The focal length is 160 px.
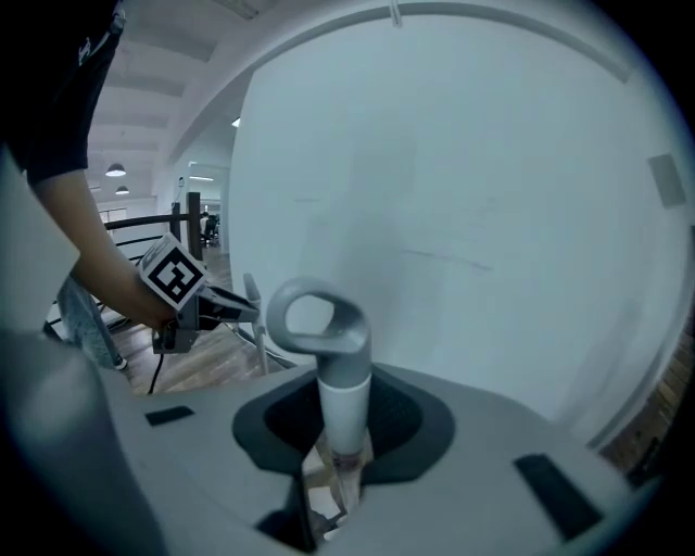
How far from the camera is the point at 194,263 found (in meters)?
0.170

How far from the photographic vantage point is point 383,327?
644 mm

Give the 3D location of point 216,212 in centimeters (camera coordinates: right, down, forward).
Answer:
(-455.8, -230.5, 457.8)

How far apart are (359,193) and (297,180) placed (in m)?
0.324

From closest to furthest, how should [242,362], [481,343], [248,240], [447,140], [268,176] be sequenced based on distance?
[447,140] → [481,343] → [268,176] → [248,240] → [242,362]

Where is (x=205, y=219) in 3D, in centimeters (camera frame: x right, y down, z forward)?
(-474.9, -196.4, 429.9)

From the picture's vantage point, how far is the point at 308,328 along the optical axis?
33.42 inches

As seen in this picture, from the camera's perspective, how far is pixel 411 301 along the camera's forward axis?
0.572 m

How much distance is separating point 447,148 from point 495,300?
525 mm

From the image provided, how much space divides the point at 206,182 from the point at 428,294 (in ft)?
22.857

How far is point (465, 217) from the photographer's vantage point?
43.5cm

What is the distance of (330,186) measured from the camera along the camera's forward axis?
602mm

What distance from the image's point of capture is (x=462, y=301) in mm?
493

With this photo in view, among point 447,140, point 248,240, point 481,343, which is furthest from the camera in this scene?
point 248,240

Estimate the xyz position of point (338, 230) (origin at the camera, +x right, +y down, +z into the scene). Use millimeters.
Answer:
(-39, -189, 633)

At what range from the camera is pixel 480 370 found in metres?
0.499

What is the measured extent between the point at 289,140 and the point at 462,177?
0.765 metres

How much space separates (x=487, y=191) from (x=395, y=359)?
2.339 ft

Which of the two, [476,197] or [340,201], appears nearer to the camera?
[476,197]

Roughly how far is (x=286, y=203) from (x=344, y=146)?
0.371m

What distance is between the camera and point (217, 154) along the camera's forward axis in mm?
3452

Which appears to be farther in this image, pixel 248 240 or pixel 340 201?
pixel 248 240

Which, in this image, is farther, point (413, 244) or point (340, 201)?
point (340, 201)
